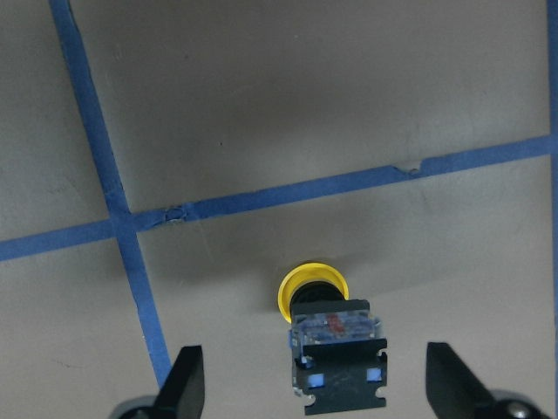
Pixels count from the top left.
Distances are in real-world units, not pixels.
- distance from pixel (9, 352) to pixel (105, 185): 10.6 cm
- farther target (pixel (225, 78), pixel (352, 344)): pixel (225, 78)
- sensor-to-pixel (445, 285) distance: 23.2 cm
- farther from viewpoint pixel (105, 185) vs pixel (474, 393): pixel (105, 185)
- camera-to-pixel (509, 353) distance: 24.5 cm
